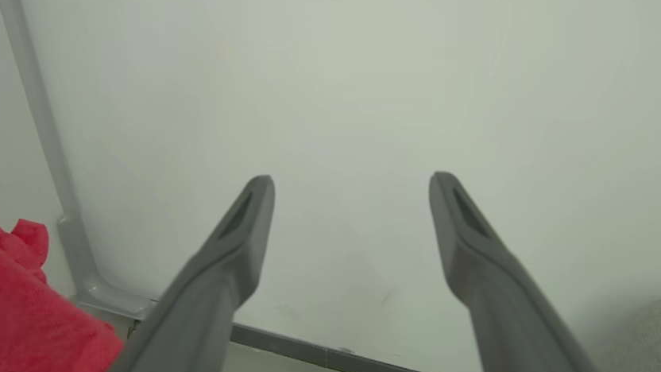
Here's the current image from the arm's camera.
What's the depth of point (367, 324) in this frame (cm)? 62.3 centimeters.
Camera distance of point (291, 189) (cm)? 56.0 centimeters.
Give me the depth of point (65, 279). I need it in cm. 72.7 centimeters.
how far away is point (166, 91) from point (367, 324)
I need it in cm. 46.5 centimeters.
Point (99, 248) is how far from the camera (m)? 0.765 meters.
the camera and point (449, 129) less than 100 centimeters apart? Yep.
